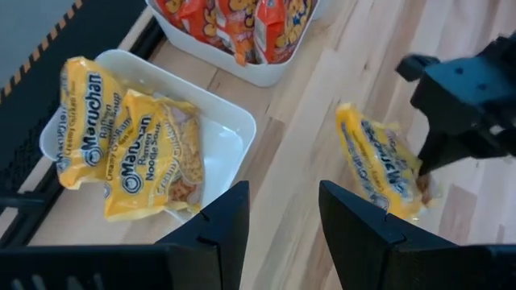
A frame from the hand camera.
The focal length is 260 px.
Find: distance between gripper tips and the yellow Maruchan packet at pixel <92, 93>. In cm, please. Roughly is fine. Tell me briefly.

Measured from the fingertips, the yellow Maruchan packet at pixel <92, 93> is 24cm away.

